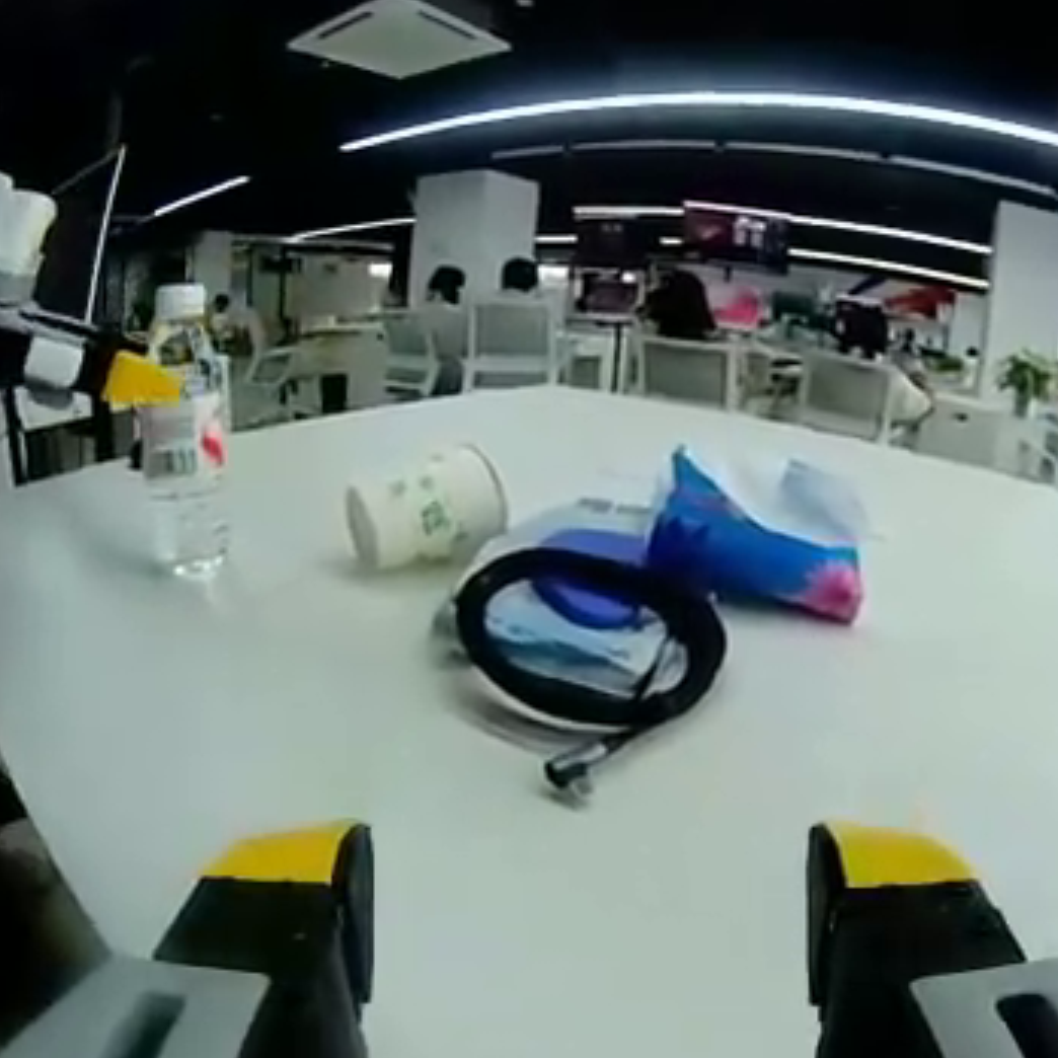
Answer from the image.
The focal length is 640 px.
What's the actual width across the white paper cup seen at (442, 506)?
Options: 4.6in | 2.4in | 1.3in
2.4in
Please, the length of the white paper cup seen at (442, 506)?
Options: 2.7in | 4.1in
4.1in
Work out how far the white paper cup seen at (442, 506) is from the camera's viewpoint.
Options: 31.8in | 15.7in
15.7in
